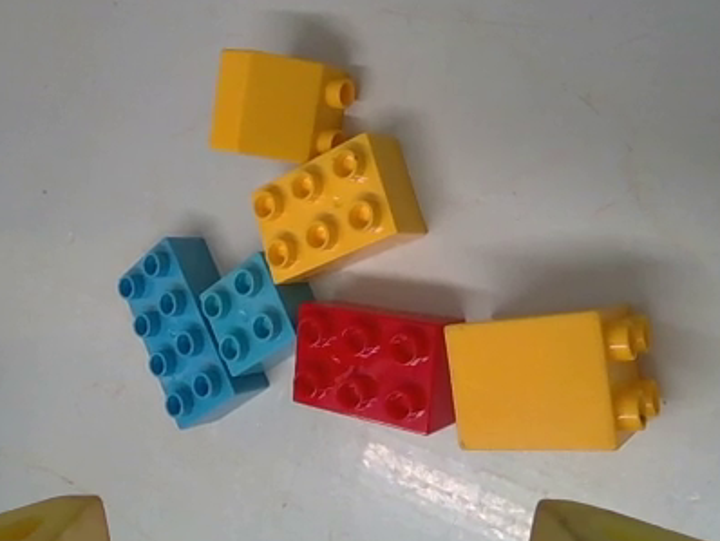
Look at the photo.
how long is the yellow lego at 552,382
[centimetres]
4.4 cm
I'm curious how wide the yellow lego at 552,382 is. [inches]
1.2 in
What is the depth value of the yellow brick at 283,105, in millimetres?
221 mm
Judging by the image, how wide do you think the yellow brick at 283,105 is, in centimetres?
4.1 cm
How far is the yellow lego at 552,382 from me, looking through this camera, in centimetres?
16.5 cm
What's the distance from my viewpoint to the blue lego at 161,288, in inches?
10.2 in
